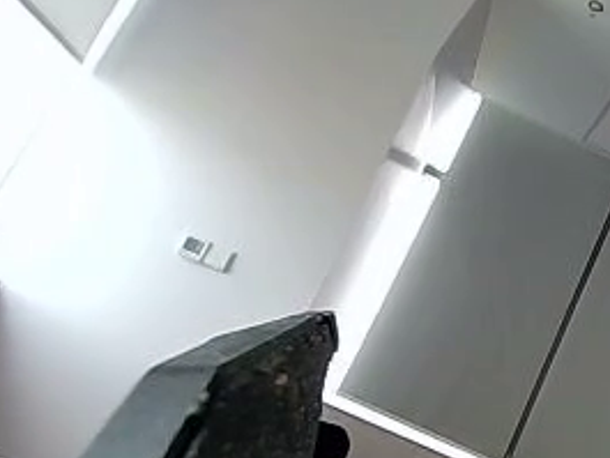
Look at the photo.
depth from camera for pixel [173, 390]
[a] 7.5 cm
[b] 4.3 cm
[a]
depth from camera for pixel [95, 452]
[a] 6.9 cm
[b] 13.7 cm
[a]
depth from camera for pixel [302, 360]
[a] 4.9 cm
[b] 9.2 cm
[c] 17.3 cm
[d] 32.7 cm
[b]
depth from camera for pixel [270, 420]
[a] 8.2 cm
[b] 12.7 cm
[a]
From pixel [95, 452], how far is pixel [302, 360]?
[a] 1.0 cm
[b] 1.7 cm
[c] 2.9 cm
[c]
